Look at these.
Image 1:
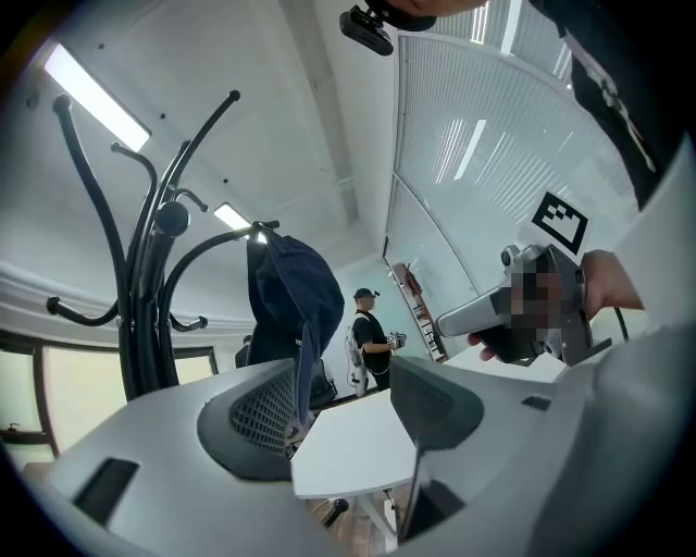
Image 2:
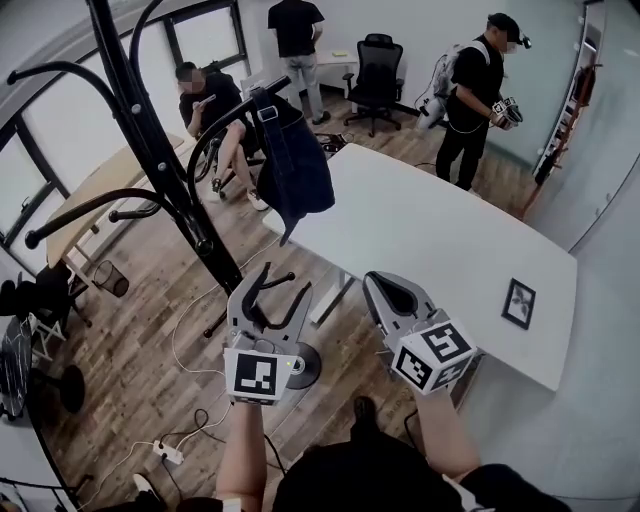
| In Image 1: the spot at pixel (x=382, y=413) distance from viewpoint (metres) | 0.56 |
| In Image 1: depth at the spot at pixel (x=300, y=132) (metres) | 1.55 |
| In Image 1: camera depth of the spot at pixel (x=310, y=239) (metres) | 3.58 |
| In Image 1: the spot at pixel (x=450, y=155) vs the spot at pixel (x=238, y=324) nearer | spot at pixel (x=450, y=155) |
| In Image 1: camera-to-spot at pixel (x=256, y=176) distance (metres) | 1.84 |
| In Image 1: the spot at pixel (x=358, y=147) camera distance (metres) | 1.74 |
